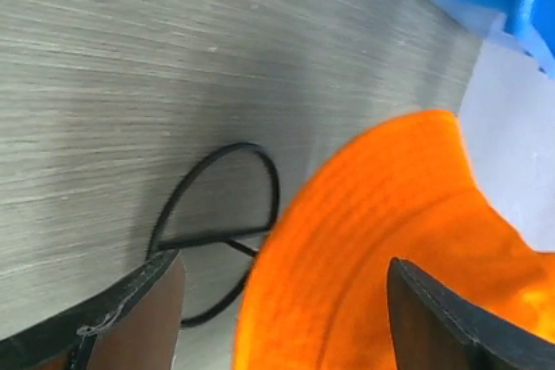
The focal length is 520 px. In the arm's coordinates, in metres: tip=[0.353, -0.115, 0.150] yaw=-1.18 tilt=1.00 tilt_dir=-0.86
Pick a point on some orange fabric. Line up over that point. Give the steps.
Orange fabric: pixel (395, 193)
Where the gripper would land: (2, 128)
Gap right in the image: about 0.131 m
Gap up in the image: about -0.057 m
Image right, in the arm's axes = (cos(yaw), sin(yaw)) = (cos(-1.18), sin(-1.18)) = (0.381, -0.925)
Image up, in the arm's axes = (-sin(yaw), cos(yaw)) = (0.925, 0.381)
Move = gap right * image right + gap up * image up = 0.131 * (0.381, -0.925) + (-0.057) * (0.925, 0.381) = (-0.003, -0.143) m
Goal = tip + move = (0.353, -0.115) + (-0.003, -0.143) = (0.350, -0.258) m
Length of the move = sqrt((-0.003)^2 + (-0.143)^2) = 0.143 m
Lined up before the move (within 0.02 m)? 0.143 >= 0.02, so no
